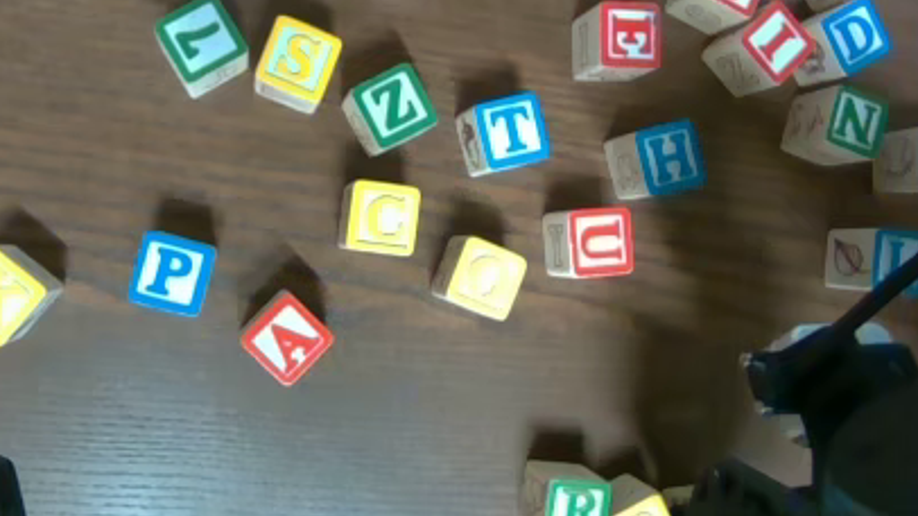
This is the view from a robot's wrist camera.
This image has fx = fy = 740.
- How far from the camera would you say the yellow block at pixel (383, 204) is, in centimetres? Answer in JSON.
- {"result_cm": 31.9}
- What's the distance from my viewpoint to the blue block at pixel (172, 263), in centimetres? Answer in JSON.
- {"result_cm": 30.7}
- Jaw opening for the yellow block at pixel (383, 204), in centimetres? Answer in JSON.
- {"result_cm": 3.3}
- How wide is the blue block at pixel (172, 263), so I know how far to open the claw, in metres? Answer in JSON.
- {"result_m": 0.031}
